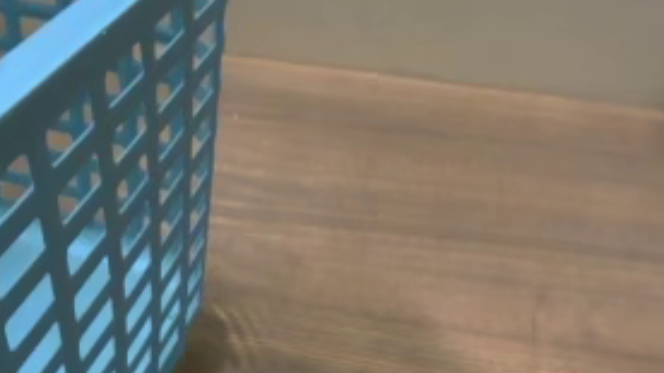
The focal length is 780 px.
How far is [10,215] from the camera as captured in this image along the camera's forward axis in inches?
8.23

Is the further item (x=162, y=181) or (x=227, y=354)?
(x=227, y=354)

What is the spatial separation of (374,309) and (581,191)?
0.744ft

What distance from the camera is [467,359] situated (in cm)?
48.6

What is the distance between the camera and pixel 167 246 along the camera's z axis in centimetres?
35.3

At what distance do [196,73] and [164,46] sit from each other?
3.6cm

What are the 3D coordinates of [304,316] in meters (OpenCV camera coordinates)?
(-0.019, 0.086, 0.509)

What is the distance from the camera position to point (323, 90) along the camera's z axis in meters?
0.748

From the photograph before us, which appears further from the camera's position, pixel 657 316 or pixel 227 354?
pixel 657 316

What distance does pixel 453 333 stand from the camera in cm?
50.5

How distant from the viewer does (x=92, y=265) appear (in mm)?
276

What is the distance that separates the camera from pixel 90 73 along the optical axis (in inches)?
8.42

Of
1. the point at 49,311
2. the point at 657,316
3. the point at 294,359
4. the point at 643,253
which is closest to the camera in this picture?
the point at 49,311

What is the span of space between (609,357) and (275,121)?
0.349 metres

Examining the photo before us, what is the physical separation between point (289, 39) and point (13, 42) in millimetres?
360

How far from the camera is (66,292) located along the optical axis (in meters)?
0.261

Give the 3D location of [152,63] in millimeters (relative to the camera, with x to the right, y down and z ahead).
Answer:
(-63, -42, 278)

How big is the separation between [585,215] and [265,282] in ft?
0.853

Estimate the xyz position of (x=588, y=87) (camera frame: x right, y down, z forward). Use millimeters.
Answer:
(240, -90, 762)

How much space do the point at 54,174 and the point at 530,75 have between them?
61.0cm

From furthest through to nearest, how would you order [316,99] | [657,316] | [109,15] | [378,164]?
[316,99] > [378,164] > [657,316] > [109,15]

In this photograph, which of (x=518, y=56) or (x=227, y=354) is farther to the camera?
(x=518, y=56)

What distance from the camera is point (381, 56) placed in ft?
2.551
